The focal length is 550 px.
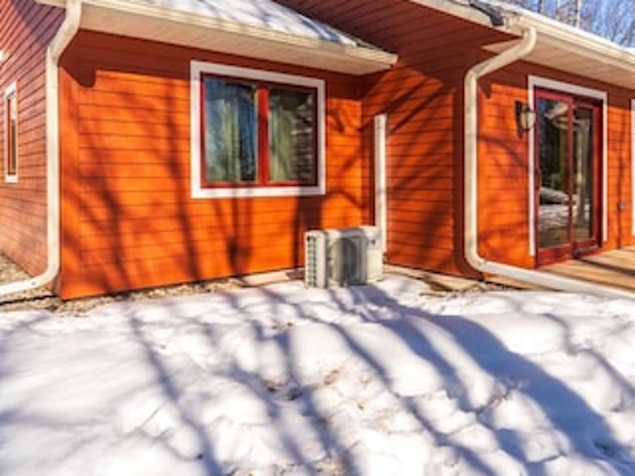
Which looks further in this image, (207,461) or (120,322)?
(120,322)

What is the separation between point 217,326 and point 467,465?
7.21 feet

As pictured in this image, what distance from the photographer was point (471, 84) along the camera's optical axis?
16.6 feet

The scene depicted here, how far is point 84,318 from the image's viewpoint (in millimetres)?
4424

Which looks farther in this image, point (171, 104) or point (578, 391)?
point (171, 104)

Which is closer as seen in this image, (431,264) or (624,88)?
(431,264)

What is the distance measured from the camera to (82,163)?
4.80 metres

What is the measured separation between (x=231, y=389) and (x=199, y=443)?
43 centimetres

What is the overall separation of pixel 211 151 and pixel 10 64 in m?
3.32

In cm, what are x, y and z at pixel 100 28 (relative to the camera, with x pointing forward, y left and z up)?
(471, 186, 183)

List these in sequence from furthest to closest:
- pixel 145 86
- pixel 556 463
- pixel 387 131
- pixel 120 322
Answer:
pixel 387 131, pixel 145 86, pixel 120 322, pixel 556 463

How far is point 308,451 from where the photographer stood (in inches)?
93.1

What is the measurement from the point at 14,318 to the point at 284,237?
2601 mm

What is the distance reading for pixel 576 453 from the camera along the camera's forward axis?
226cm

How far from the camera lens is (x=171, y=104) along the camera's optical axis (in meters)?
5.19

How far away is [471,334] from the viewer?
3411 millimetres

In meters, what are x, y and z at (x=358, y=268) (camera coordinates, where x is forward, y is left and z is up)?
(5.47, -0.43, -0.28)

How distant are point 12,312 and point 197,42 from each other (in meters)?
2.78

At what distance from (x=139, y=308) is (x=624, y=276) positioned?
15.1 feet

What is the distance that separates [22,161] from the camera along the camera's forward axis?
632 centimetres

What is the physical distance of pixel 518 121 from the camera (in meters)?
5.61

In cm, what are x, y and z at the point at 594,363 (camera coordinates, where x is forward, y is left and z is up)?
(295, -152, -68)

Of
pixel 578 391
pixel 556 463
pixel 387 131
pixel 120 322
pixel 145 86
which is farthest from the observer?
pixel 387 131
